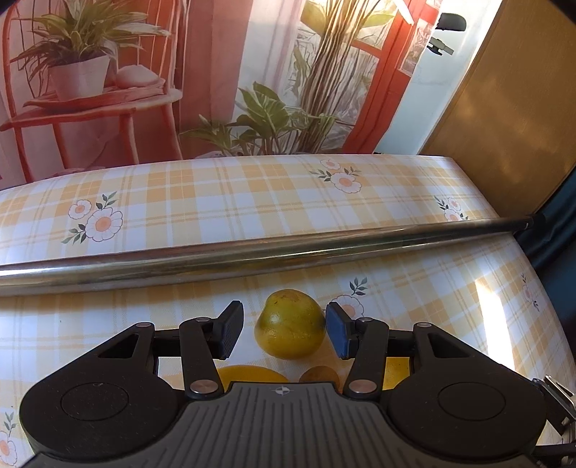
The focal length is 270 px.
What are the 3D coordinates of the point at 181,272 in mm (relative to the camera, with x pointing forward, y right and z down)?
(181, -72, 20)

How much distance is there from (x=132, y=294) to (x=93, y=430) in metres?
0.16

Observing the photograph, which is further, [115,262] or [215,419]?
[115,262]

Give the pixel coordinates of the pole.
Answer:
(252, 258)

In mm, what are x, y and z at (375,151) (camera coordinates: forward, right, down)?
(710, 264, -265)

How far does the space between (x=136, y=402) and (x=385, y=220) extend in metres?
0.29

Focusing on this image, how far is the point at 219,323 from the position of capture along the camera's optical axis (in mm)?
105

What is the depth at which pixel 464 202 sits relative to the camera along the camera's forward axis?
365 mm

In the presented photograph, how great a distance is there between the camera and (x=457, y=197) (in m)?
0.37

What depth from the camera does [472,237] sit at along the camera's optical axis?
289mm

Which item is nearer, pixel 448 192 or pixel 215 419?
pixel 215 419

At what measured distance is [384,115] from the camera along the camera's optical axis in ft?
1.88

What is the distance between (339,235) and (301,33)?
425 mm

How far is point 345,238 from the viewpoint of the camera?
0.22 m

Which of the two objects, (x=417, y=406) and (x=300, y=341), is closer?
(x=417, y=406)

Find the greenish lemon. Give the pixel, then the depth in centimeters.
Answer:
[290,326], 15.5 centimeters

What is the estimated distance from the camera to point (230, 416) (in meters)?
0.05

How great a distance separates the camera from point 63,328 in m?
0.14

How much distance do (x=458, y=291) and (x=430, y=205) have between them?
0.440 ft
